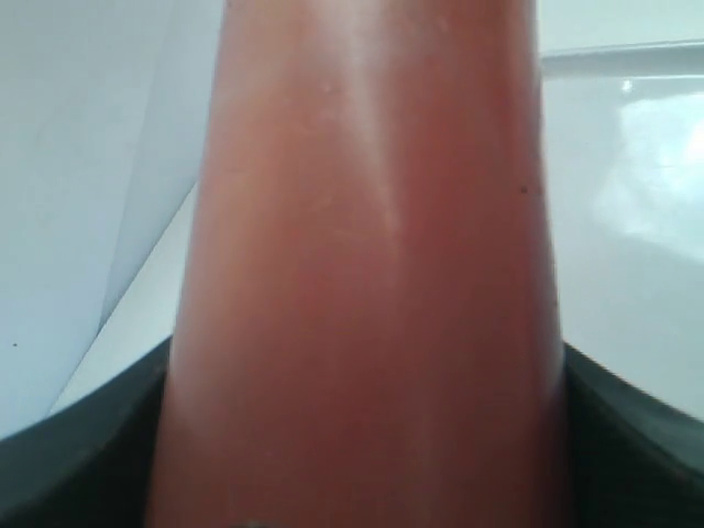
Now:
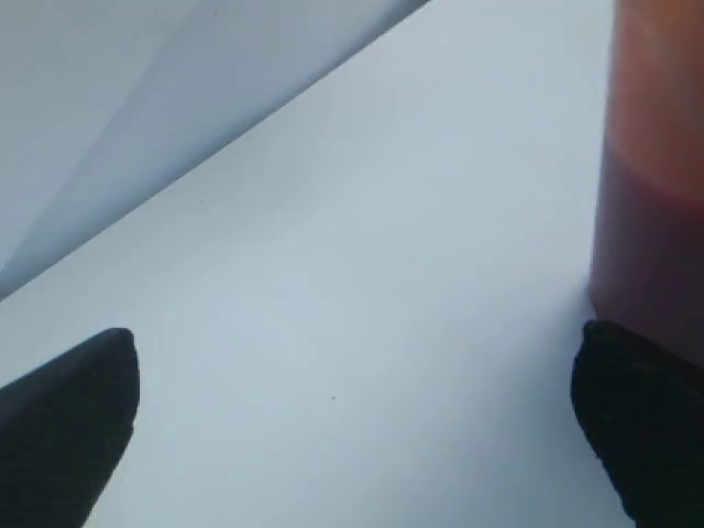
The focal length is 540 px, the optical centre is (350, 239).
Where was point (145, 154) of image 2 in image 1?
[148, 213]
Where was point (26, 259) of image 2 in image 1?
[116, 287]
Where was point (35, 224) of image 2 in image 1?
[112, 269]
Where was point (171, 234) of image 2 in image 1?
[177, 247]
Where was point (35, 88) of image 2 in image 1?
[84, 206]
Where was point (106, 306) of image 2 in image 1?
[159, 292]
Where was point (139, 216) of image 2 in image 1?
[160, 246]
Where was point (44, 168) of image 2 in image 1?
[104, 241]
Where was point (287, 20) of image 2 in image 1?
[189, 111]
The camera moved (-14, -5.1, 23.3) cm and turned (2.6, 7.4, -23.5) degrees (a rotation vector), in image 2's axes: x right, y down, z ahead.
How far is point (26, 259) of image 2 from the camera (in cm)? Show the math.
Match in image 1: (116, 287)
Lens distortion: small
With the camera's turn undone = (116, 287) rotated by (-2.6, -7.4, 23.5) degrees = (24, 196)
Disparity in y = 196 − 259 = -63 px
Pixels from centre = 196 − 239 = -43 px
Depth = (focal length × move down − pixels from centre × move ahead) / disparity = (540 × (-5.1) − (-43) × 23.3) / (-63) = (-2754 − (-1001.9)) / (-63) = -1752.1 / (-63) = 27.8 cm
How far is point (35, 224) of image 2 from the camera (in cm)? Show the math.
Match in image 1: (112, 269)
Lens distortion: small
With the camera's turn undone = (112, 269) rotated by (-2.6, -7.4, 23.5) degrees = (29, 177)
Disparity in y = 177 − 224 = -47 px
Pixels from centre = 177 − 239 = -62 px
Depth = (focal length × move down − pixels from centre × move ahead) / disparity = (540 × (-5.1) − (-62) × 23.3) / (-47) = (-2754 − (-1444.6)) / (-47) = -1309.4 / (-47) = 27.9 cm
